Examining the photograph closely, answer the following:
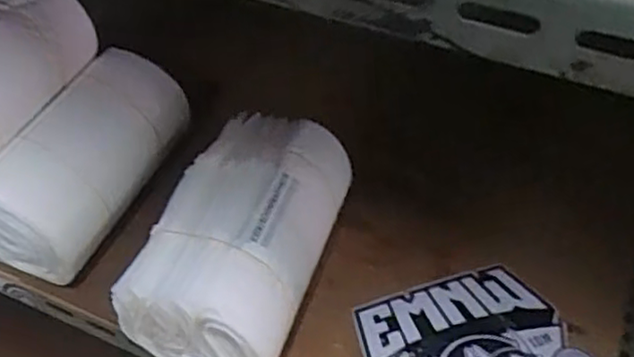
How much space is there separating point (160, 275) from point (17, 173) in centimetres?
16.7

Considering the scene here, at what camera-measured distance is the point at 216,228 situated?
55.4cm

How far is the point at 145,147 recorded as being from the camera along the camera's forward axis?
0.703 m

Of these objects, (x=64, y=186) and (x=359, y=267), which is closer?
(x=64, y=186)

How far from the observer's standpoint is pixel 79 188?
0.593 meters

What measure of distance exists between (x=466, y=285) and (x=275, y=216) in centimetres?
22.0

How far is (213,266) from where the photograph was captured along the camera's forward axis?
0.528 meters

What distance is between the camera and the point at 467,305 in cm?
66.5

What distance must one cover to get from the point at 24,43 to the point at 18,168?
0.143 meters

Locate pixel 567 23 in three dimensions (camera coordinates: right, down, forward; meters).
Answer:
(0.101, -0.062, 0.301)

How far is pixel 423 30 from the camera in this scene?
329mm

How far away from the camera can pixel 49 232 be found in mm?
572

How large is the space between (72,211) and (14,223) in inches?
2.04

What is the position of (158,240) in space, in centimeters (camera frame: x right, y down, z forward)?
(-13.5, 5.3, 55.8)

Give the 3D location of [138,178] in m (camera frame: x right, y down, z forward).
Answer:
(-0.191, 0.000, 0.705)

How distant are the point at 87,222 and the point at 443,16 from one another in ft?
1.276

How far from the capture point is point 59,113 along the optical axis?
2.227 feet

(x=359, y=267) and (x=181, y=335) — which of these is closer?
(x=181, y=335)

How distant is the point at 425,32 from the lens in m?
0.327

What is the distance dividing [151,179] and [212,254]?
0.199 meters

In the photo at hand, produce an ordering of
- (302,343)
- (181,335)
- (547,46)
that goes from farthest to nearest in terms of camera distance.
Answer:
(302,343), (181,335), (547,46)

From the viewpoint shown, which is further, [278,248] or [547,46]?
[278,248]

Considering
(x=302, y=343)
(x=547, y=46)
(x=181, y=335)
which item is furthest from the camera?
(x=302, y=343)
